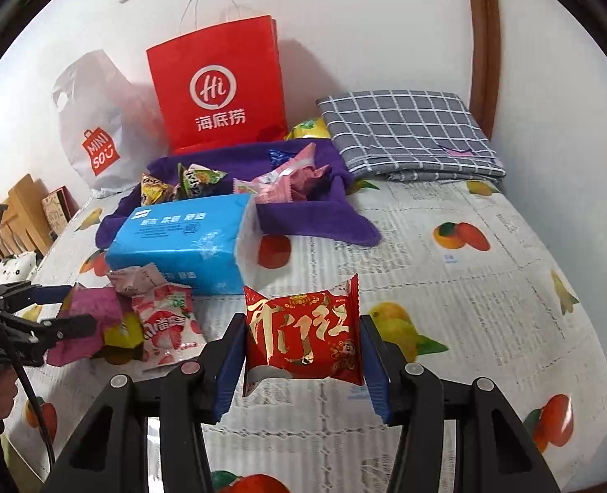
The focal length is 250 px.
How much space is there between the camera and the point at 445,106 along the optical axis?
0.42 meters

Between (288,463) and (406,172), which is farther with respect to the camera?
(406,172)

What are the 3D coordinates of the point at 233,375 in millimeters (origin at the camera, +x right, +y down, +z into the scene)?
(-26, 48, 83)

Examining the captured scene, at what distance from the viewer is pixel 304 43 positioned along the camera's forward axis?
1.298 ft

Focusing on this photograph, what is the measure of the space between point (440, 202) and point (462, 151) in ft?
0.54

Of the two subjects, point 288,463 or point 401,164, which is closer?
point 288,463

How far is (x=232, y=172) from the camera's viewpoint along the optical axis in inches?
15.93

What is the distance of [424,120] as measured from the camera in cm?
41.4

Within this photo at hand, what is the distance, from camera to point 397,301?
206 mm

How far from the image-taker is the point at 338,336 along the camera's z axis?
10.3 centimetres

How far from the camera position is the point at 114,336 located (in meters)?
0.16

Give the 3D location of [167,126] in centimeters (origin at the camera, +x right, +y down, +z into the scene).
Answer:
(-25.8, -23.1, 38.9)

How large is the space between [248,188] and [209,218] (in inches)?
3.10

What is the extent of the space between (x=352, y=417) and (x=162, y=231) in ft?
0.72

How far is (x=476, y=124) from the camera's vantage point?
0.41 m

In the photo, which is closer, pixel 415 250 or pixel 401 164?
pixel 415 250

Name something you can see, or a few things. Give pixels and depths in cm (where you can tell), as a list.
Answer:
- red paper bag (220, 89): 35.0 cm
- white plastic bag (97, 141)
- red snack packet (301, 334): 10.1 cm
- folded grey checked cloth (407, 130): 40.3 cm
- purple cloth (318, 222): 26.4 cm

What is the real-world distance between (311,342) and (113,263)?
0.732 ft
